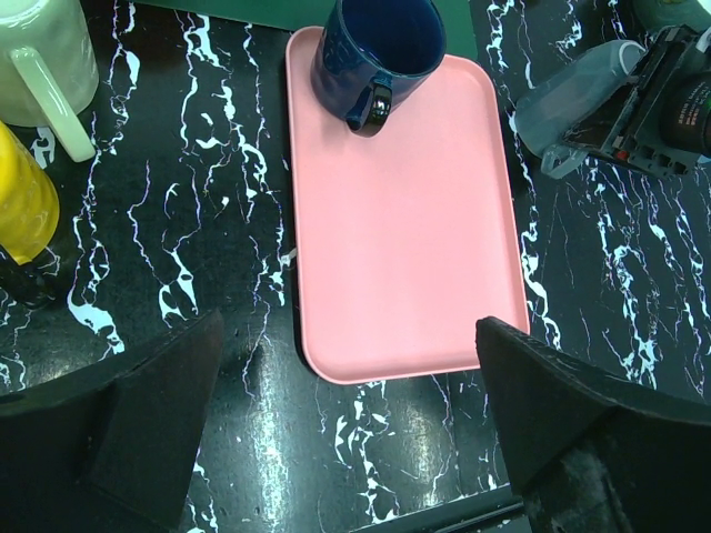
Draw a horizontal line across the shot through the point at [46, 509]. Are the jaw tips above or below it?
Above.
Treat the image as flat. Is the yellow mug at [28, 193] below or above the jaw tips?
Above.
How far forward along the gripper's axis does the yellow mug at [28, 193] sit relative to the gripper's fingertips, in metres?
Around 0.100 metres.
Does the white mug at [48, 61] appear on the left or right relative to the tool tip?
Left.
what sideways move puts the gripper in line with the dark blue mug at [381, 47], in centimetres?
Right: 2.1 centimetres.
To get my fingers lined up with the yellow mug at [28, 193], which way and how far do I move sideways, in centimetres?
Left: 17.8 centimetres.
